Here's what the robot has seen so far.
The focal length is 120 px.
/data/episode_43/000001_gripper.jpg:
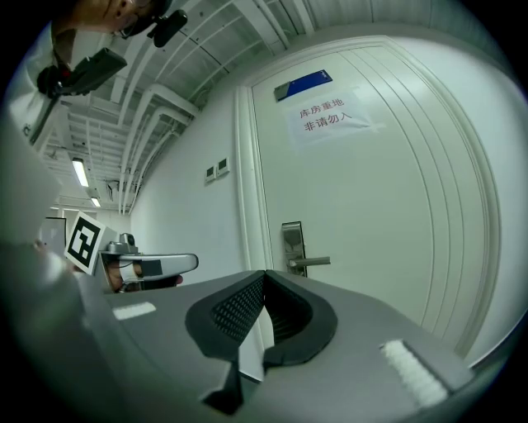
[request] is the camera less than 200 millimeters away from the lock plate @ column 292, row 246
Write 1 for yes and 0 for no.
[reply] 0
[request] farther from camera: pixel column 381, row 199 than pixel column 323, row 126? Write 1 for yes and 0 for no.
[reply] 0
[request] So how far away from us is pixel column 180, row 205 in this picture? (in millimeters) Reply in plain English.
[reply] In camera coordinates, pixel column 180, row 205 has a depth of 874 millimeters.
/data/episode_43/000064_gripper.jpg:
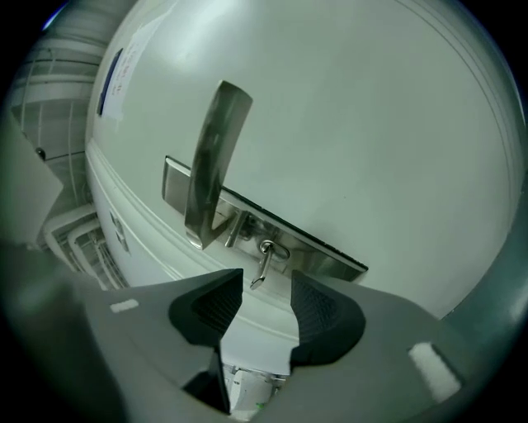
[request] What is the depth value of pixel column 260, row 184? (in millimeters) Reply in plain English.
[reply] The camera sees pixel column 260, row 184 at a depth of 130 millimeters.
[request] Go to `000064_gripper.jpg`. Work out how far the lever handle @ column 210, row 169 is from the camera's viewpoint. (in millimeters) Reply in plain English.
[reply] The z-distance from the camera to the lever handle @ column 210, row 169 is 69 millimeters.
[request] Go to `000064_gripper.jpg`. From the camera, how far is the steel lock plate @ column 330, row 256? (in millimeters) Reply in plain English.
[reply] The camera sees the steel lock plate @ column 330, row 256 at a depth of 136 millimeters.
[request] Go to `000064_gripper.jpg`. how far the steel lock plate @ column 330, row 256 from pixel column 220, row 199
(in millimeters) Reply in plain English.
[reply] The steel lock plate @ column 330, row 256 and pixel column 220, row 199 are 146 millimeters apart.
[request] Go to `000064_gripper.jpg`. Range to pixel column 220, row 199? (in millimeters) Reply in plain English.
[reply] Measured from the camera, pixel column 220, row 199 is 135 millimeters away.
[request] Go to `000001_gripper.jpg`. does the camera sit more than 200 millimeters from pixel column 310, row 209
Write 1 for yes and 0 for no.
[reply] 1
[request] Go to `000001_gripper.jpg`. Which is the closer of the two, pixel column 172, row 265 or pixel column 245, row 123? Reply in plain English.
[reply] Pixel column 172, row 265 and pixel column 245, row 123 differ in depth, and the closer of them is pixel column 172, row 265.
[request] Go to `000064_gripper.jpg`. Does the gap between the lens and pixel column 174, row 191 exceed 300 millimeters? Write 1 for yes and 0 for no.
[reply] 0
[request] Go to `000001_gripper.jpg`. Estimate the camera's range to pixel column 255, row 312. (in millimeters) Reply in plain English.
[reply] The z-distance from the camera to pixel column 255, row 312 is 85 millimeters.
